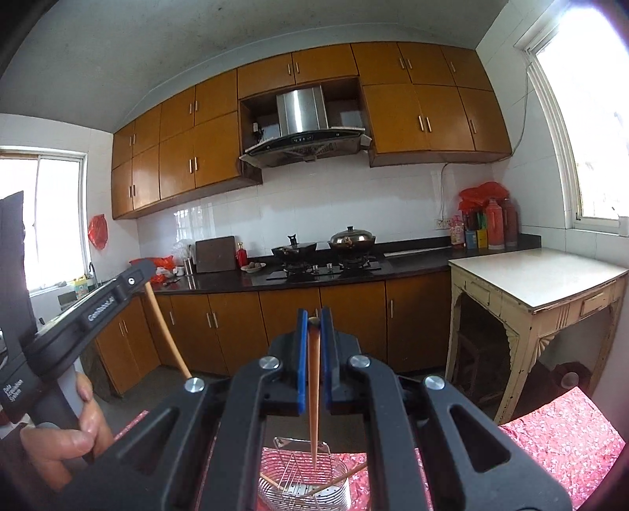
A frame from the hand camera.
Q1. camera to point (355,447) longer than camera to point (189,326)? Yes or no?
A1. No

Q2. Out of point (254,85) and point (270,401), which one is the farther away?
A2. Point (254,85)

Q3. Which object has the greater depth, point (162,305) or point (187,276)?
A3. Point (187,276)

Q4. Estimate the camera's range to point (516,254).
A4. 1.05 m

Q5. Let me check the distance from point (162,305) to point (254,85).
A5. 1.80 m

